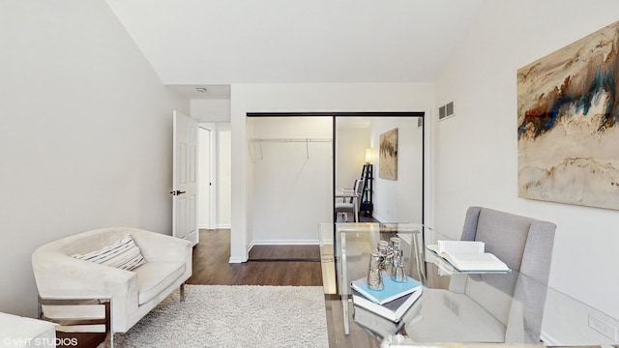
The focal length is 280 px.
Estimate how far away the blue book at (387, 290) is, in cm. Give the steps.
Edge pixels: (353, 289), (421, 283)
Real size ≈ 31.3 cm
Apparent size = √((421 − 353)² + (289 − 283)²) = 68 px
Distance from the camera = focal length × real size / apparent size = 280 × 31.3 / 68 = 128.9 cm
